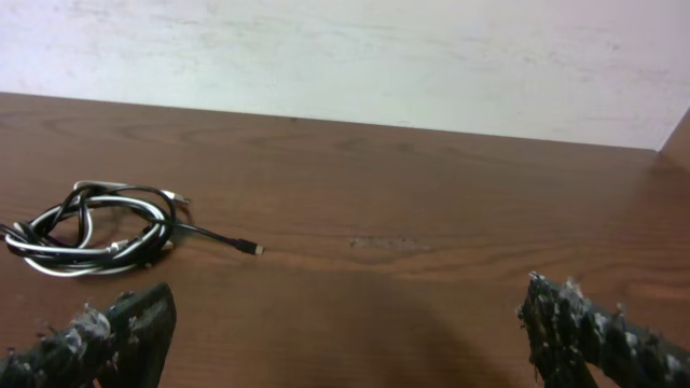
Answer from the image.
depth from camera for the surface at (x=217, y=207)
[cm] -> The range from the camera to the surface at (x=217, y=207) is 38.4 cm.
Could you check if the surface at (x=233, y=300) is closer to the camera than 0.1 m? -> no
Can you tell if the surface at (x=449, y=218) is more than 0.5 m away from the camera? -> no
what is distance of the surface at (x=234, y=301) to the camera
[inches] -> The depth of the surface at (x=234, y=301) is 11.2 in.
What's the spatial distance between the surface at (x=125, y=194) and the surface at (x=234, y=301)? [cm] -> The surface at (x=125, y=194) and the surface at (x=234, y=301) sit about 20.8 cm from each other.
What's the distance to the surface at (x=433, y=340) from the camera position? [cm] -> In this image, the depth of the surface at (x=433, y=340) is roughly 27.0 cm.
